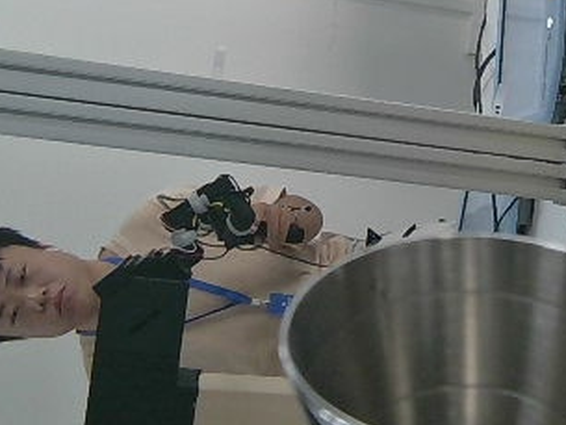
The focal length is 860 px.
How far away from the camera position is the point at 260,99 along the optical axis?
0.65 metres

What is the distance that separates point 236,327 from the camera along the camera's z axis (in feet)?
5.88

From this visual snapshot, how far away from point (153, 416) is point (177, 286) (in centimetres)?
18.6

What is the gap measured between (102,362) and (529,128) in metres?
0.81

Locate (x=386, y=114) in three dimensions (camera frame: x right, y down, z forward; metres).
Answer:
(0.080, -0.076, 0.659)

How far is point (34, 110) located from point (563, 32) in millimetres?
627

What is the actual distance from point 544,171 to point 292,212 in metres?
0.91

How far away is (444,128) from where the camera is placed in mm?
663

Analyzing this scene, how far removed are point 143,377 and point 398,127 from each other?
0.75 meters

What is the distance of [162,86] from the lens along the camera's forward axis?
0.65 m

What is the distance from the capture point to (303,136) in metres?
0.65

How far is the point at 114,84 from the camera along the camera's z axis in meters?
0.64

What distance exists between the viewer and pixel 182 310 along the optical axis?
128.9cm

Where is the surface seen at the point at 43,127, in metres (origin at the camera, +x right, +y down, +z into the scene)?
(-0.169, -0.062, 0.642)

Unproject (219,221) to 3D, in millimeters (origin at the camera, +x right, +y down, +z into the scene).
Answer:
(-95, 13, 1359)

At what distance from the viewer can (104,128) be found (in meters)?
0.65

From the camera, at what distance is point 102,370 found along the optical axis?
4.206 feet
